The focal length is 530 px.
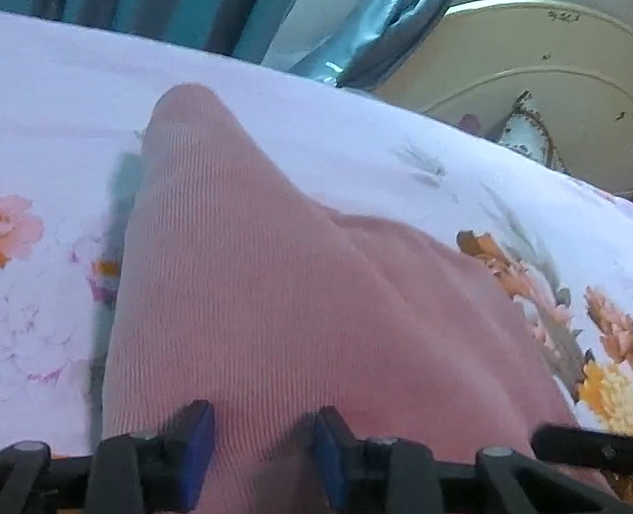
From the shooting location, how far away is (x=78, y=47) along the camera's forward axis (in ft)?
1.108

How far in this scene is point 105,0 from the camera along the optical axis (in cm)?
103.5

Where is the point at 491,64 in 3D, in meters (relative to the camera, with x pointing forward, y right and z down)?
(1.351, 0.504, -0.551)

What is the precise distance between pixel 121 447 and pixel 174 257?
0.305ft

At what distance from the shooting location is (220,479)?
0.428 feet

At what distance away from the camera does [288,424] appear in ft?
0.478

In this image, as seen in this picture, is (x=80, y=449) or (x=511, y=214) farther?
(x=511, y=214)

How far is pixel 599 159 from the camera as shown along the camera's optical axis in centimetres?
164.3

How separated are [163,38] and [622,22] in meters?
1.383

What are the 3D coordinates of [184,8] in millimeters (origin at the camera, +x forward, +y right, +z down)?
(1099, -297, -594)

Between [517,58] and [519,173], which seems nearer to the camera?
[519,173]

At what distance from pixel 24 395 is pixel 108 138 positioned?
0.557 ft

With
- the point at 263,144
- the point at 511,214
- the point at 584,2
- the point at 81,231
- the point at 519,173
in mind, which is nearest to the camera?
the point at 81,231

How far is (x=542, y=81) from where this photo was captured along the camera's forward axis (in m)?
1.409

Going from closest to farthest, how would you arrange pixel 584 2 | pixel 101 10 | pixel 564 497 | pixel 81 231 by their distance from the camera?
pixel 564 497 → pixel 81 231 → pixel 101 10 → pixel 584 2

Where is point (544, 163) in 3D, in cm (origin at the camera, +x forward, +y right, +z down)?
(137.3, 65.7, -27.5)

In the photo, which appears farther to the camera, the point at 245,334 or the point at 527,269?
the point at 527,269

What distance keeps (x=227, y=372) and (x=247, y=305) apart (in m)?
0.026

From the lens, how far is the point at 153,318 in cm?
15.8

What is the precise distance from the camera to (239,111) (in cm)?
36.1

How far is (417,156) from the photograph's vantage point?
1.454 feet

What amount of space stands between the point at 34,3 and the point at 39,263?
43.47 inches

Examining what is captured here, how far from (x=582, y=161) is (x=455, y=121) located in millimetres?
558
